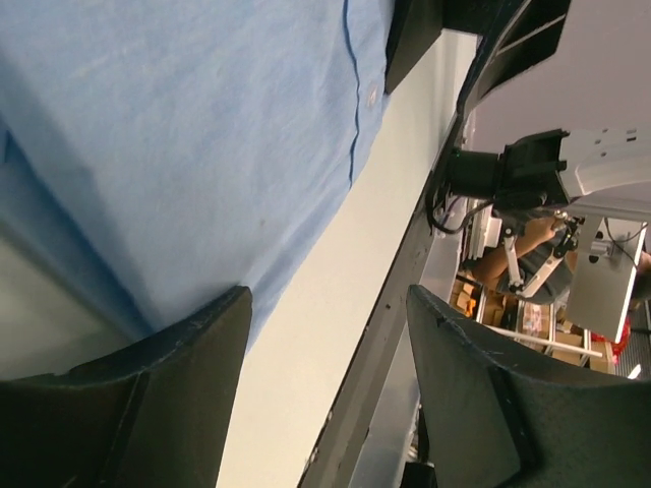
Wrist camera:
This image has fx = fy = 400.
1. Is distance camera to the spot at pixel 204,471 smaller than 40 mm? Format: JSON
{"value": false}
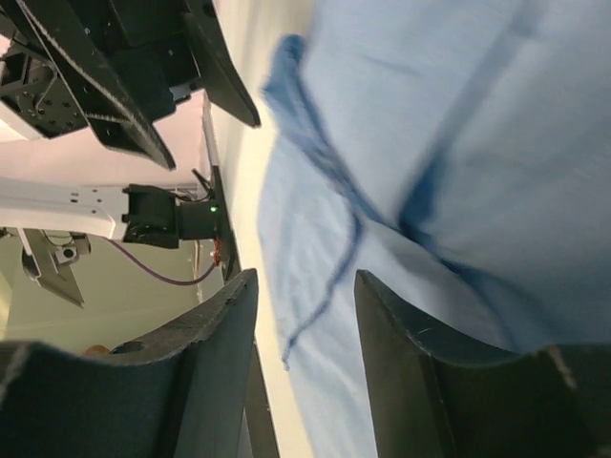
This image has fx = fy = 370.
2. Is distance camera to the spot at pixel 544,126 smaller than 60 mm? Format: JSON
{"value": false}
